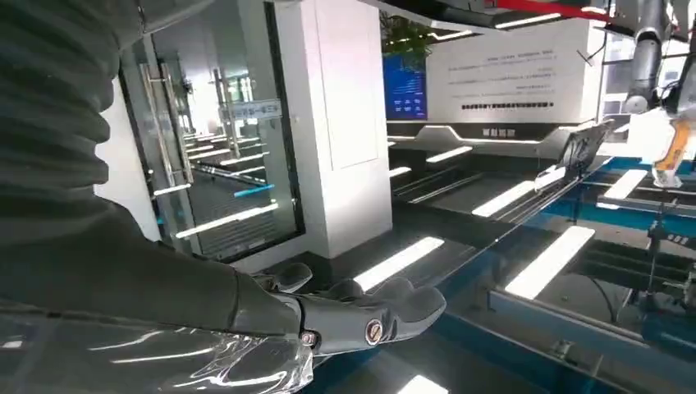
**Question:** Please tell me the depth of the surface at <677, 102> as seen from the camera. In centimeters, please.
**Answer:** Somewhere near 151.8 cm.

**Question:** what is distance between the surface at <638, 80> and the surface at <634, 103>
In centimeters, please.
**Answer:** Estimated: 10.5 cm.

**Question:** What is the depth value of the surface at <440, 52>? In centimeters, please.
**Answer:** That's 966.4 cm.

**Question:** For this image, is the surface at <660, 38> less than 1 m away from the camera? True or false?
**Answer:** False

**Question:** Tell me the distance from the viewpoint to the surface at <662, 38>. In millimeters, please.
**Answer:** The depth is 1576 mm.

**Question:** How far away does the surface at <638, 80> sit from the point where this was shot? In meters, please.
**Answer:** The camera is 1.656 m from the surface at <638, 80>.

